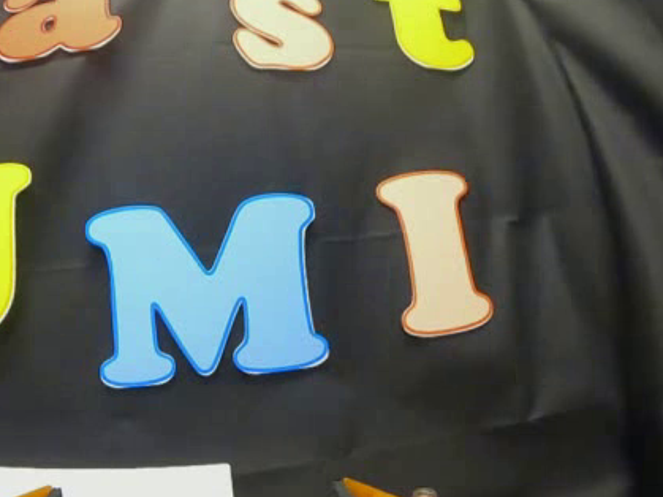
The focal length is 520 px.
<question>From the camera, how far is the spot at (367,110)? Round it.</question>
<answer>Looks like 84 cm.</answer>
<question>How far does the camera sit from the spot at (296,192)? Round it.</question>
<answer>Approximately 78 cm.</answer>
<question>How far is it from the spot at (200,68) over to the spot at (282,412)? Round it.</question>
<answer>I'd say 63 cm.</answer>
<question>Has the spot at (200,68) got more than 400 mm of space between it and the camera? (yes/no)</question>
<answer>Yes</answer>
